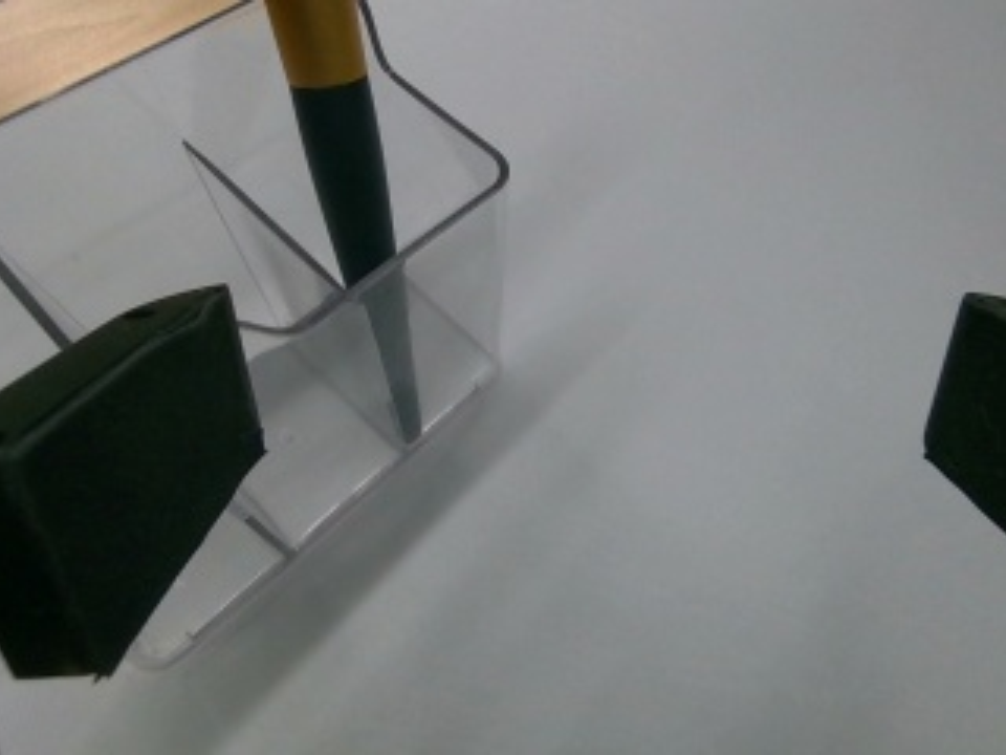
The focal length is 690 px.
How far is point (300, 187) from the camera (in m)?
0.182
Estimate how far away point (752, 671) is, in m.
0.182
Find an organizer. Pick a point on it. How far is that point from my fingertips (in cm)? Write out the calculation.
Where the fingertips would meet: pixel (583, 347), depth ≈ 10.8 cm
Organizer: pixel (130, 196), depth ≈ 14.5 cm
Ahead = object depth - fingertip depth = 14.5 - 10.8 = 3.7 cm
Right of the fingertips ≈ -9.5 cm
Down from the fingertips ≈ -3.4 cm
Distance = sqrt(ahead^2 + right^2 + down^2) = sqrt(3.7^2 + (-9.5)^2 + (-3.4)^2) = 10.7 cm
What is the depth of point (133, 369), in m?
0.065
